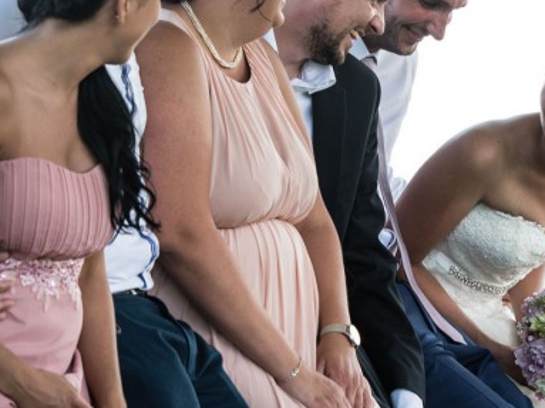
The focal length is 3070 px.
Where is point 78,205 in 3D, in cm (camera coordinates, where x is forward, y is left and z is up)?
(614, 39, 0)

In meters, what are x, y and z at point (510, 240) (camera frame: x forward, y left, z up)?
(11.01, -0.85, -0.13)

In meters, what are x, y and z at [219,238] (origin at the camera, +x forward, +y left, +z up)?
(7.46, 0.13, -0.08)

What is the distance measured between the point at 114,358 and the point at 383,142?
12.6 ft

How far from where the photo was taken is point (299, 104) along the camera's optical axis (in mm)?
8968

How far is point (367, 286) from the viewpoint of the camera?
9.27 meters

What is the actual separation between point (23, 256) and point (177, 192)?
1217 mm

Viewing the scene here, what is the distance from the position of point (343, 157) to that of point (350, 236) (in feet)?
1.00

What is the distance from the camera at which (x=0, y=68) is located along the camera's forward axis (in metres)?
5.90

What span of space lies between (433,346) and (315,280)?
186 cm

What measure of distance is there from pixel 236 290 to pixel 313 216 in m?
0.99

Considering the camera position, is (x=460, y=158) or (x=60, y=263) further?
(x=460, y=158)

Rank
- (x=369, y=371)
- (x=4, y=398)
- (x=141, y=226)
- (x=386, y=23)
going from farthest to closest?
(x=386, y=23) → (x=369, y=371) → (x=141, y=226) → (x=4, y=398)

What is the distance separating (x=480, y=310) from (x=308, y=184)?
3.08 m

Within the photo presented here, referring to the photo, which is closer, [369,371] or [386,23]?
[369,371]

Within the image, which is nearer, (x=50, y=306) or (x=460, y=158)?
(x=50, y=306)

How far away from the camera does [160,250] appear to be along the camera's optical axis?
24.3 feet

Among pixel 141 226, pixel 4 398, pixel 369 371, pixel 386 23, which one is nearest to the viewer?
pixel 4 398

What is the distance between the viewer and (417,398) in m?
9.01

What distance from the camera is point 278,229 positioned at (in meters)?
8.02

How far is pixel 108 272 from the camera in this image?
715 centimetres

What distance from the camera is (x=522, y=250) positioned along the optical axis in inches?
435

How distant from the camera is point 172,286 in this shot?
24.9 feet
